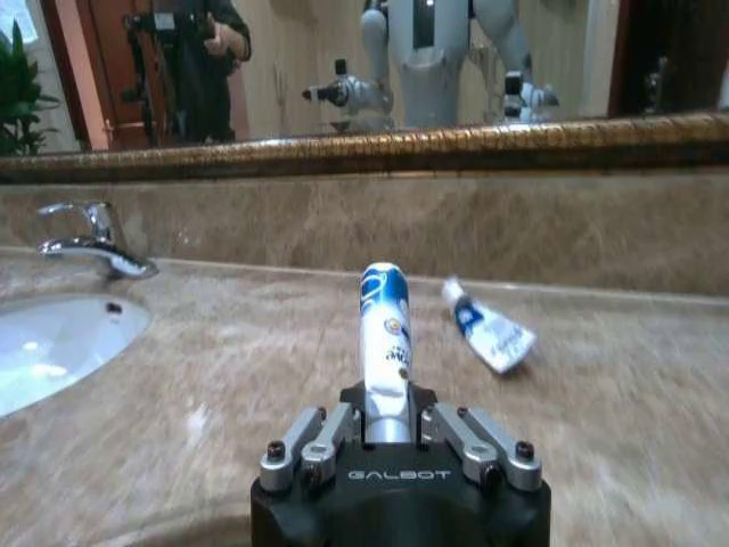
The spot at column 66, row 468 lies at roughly thirty-five centimetres from the camera.
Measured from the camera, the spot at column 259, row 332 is fifty-two centimetres away.
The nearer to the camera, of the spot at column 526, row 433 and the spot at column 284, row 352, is the spot at column 526, row 433.
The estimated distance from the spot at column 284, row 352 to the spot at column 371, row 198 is twenty-four centimetres.
